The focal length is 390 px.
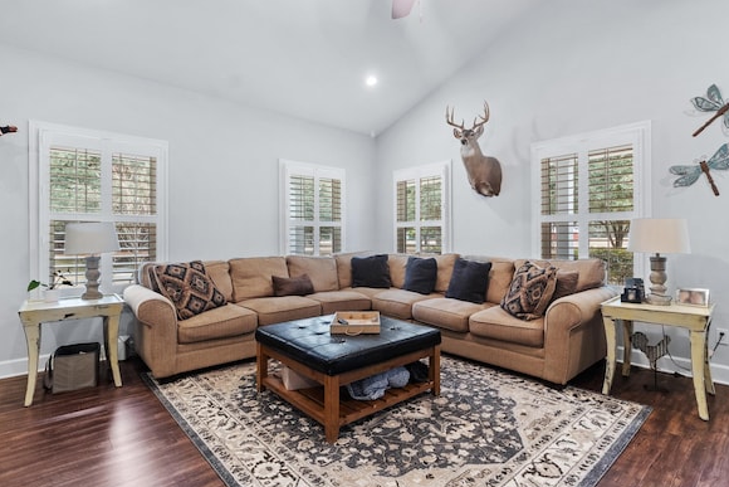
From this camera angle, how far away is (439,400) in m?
2.66

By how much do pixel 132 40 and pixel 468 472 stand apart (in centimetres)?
416

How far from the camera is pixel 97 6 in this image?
313 cm

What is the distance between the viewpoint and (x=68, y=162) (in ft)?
11.7

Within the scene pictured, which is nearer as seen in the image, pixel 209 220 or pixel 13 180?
pixel 13 180

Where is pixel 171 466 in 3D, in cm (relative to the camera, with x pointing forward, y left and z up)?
(199, 97, -113)

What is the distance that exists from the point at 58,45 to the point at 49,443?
3122 millimetres

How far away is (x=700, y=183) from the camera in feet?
9.88

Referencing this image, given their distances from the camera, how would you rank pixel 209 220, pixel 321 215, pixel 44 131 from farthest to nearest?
pixel 321 215 → pixel 209 220 → pixel 44 131

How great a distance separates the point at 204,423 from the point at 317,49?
352cm

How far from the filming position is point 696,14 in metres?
3.00

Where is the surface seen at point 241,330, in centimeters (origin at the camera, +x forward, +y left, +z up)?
(340, 106, -75)

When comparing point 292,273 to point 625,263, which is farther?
point 292,273

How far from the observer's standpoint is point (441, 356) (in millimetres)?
3657

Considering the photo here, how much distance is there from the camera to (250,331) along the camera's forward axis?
348 cm

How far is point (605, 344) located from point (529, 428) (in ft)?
5.06

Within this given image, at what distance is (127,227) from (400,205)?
10.7 feet

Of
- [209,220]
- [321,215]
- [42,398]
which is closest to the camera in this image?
[42,398]

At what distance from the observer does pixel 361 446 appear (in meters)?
2.12

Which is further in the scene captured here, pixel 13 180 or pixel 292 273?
pixel 292 273

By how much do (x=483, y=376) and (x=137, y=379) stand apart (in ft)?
9.19

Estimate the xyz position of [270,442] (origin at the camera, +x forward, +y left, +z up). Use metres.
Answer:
(2.19, 0.52, -1.11)

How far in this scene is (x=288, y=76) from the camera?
4.28m
